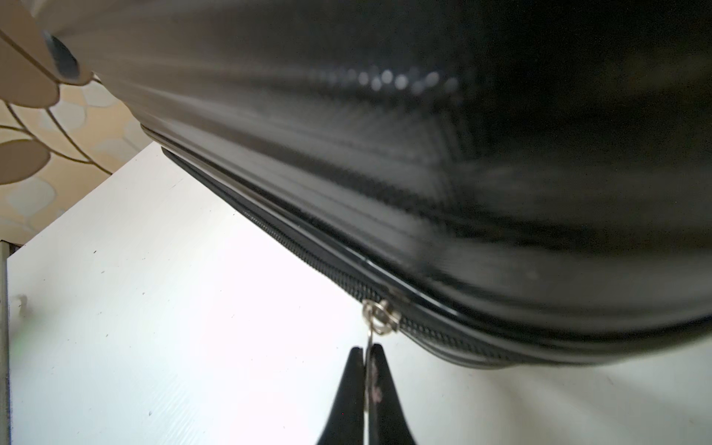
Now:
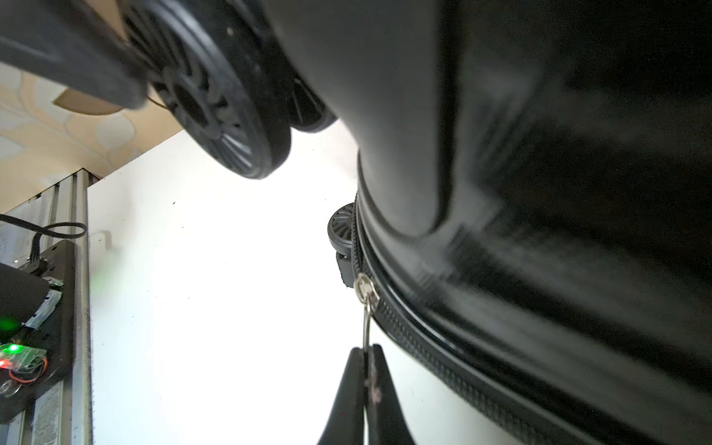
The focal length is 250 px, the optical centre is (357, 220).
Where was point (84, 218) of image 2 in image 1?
[3, 289]
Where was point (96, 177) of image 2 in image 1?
[17, 246]
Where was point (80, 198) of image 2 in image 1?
[0, 270]
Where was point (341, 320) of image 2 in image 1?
[245, 316]
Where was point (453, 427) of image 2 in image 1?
[329, 375]
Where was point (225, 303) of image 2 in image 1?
[144, 330]
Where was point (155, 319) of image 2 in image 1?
[77, 364]
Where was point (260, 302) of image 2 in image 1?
[176, 320]
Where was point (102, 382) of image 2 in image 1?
out of view
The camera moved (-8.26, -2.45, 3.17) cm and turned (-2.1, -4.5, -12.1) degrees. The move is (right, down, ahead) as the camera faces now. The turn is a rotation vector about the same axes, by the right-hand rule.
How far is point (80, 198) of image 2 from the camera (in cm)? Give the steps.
Same point in image 1: (0, 270)
Lens distortion: small
With the camera's turn undone = (0, 270) rotated by (2.1, 4.5, 12.1) degrees = (53, 190)
Shift in x = 53 - 80 = -27 px
Pixels from centre = 53 - 357 = -304 px
Depth = (focal length * move right - pixels from centre * move ahead) / shift = (250 * (-8.26) - (-304) * 3.17) / (-27) = (-2065 - (-963.68)) / (-27) = -1101.32 / (-27) = 40.8 cm
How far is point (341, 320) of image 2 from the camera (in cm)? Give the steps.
Same point in image 1: (245, 316)
Lens distortion: small
With the camera's turn undone = (245, 316) rotated by (2.1, 4.5, 12.1) degrees = (253, 280)
Shift in x = 253 - 341 = -88 px
Pixels from centre = 253 - 357 = -104 px
Depth = (focal length * move right - pixels from centre * move ahead) / shift = (250 * (-8.26) - (-104) * 3.17) / (-88) = (-2065 - (-329.68)) / (-88) = -1735.32 / (-88) = 19.7 cm
